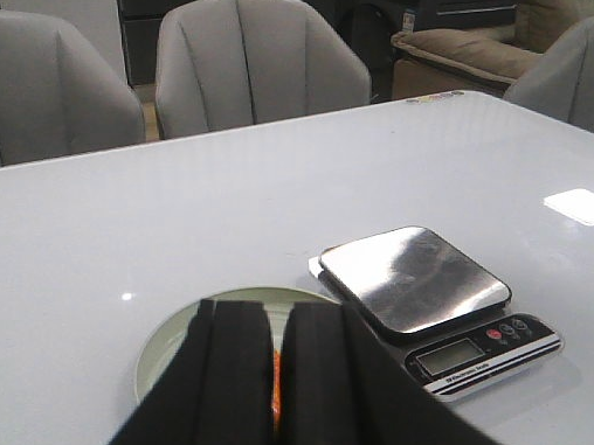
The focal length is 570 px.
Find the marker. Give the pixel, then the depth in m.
I can't tell, because I don't see any marker.
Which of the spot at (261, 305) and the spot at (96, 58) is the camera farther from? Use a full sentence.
Looking at the spot at (261, 305) and the spot at (96, 58), the one further back is the spot at (96, 58).
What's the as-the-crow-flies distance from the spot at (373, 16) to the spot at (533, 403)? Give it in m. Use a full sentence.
The spot at (373, 16) and the spot at (533, 403) sit about 1.982 m from each other.
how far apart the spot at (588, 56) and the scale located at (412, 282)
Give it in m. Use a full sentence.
Taking depth into account, the spot at (588, 56) and the scale located at (412, 282) are 0.809 m apart.
